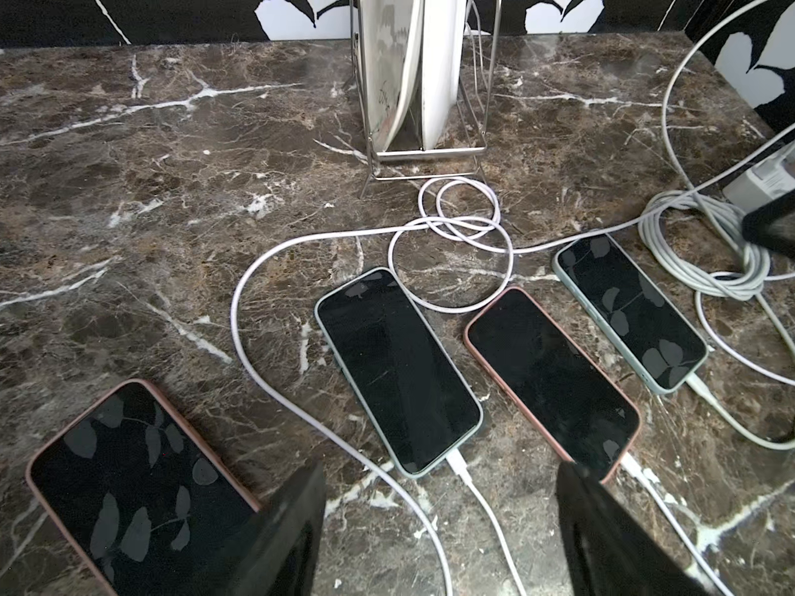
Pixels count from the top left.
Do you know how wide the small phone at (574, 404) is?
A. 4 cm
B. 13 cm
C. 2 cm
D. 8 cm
D.
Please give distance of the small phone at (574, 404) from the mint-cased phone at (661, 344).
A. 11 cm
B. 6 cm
A.
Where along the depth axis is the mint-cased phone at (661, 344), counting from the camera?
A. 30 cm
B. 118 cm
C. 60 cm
A.
